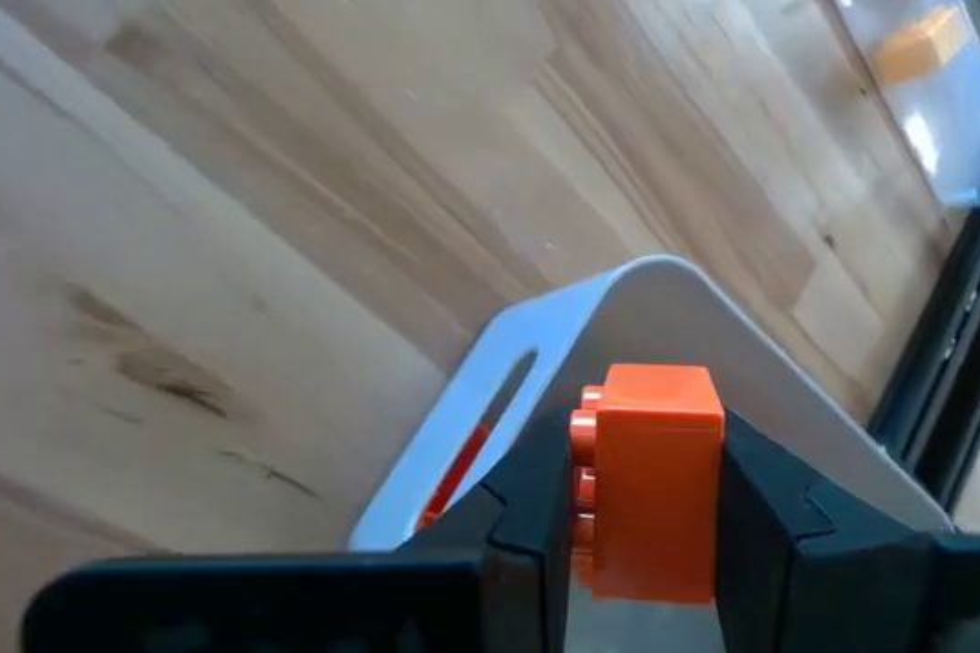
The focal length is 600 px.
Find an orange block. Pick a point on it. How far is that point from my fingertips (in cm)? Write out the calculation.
Where the fingertips would meet: pixel (631, 433), depth ≈ 10.9 cm
Orange block: pixel (655, 428), depth ≈ 8.8 cm
Forward = object depth - fingertip depth = 8.8 - 10.9 = -2.1 cm
Right of the fingertips ≈ 0.1 cm
Down from the fingertips ≈ -0.4 cm
Straight-line distance = sqrt(forward^2 + right^2 + down^2) = sqrt((-2.1)^2 + 0.1^2 + (-0.4)^2) = 2.1 cm
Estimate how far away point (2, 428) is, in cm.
15.1
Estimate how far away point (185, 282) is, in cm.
17.1
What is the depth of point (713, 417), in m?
0.09
